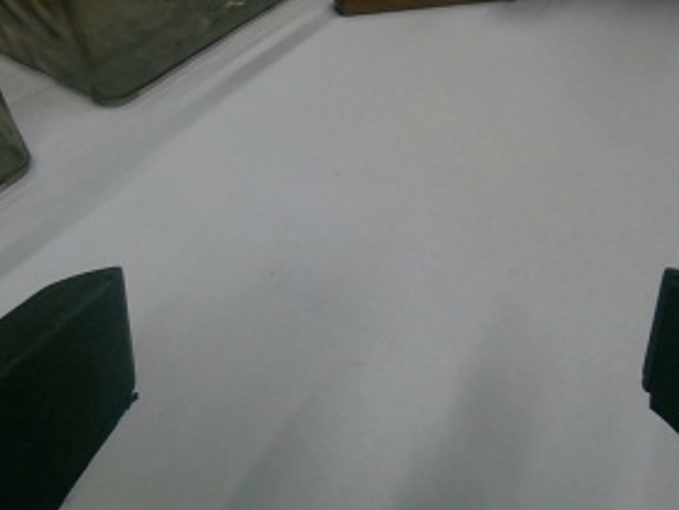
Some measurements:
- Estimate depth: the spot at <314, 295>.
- about 6.4 in
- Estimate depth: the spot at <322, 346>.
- about 6.0 in
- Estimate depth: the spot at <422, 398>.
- about 5.7 in
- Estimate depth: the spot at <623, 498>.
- about 5.2 in
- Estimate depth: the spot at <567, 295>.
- about 6.7 in
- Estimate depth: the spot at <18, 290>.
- about 6.2 in
